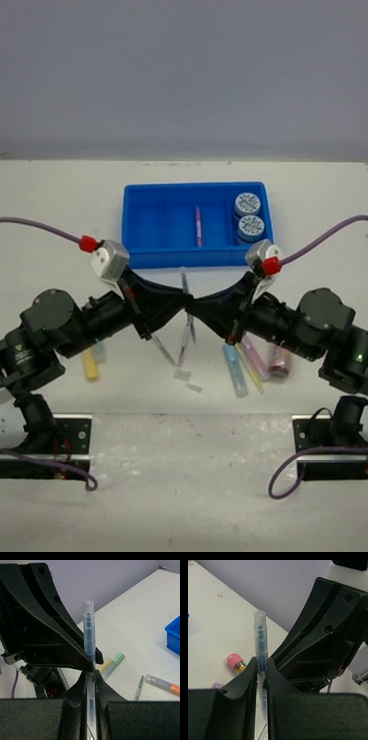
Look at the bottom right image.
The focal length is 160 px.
Work out how far the gripper fingertips are from the thin blue pen @ column 260, row 644. [centimetres] Number only. Answer: 3.1
